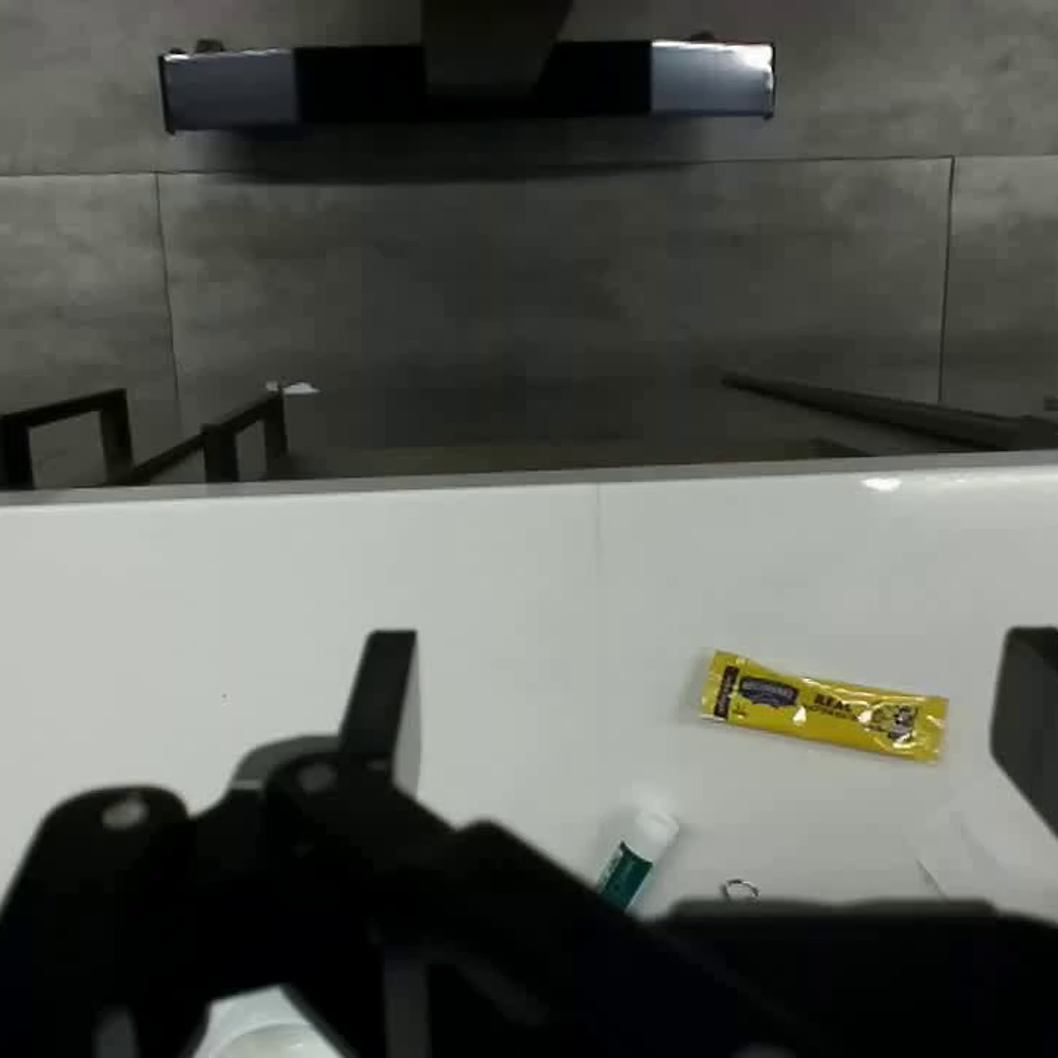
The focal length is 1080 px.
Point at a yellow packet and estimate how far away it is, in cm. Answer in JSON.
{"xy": [826, 710], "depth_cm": 45.3}
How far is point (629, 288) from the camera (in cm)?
130.3
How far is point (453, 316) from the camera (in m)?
1.31
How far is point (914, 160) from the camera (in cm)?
127.4
